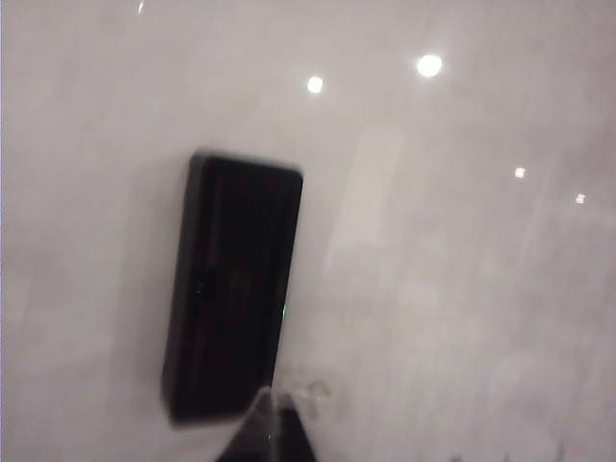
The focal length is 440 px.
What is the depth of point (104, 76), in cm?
18.9
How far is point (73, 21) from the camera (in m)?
0.182
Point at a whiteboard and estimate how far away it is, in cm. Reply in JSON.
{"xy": [453, 288], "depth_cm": 29.8}
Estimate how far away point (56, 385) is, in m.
0.202
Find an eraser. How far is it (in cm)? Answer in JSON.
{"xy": [233, 286], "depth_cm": 21.5}
